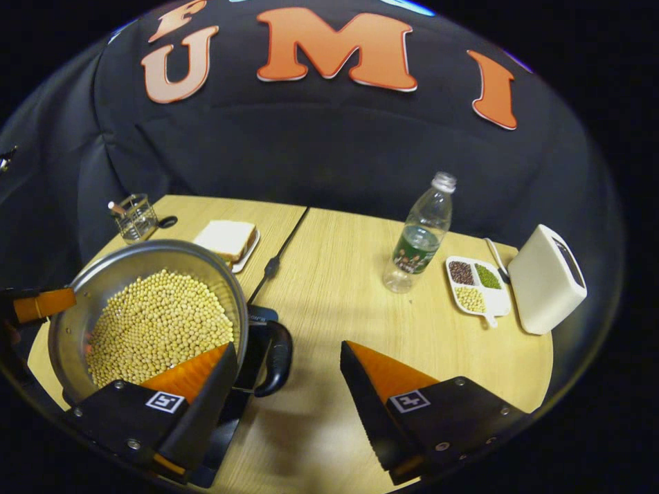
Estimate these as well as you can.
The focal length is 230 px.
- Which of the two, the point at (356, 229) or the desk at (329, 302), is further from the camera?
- The point at (356, 229)
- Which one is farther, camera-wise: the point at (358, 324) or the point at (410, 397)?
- The point at (358, 324)
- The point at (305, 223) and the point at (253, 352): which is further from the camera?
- The point at (305, 223)
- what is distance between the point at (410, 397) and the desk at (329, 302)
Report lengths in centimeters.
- 27.9 cm
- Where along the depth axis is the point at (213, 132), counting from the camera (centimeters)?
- 49.5 cm
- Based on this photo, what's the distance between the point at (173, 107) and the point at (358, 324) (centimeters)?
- 80.0 cm
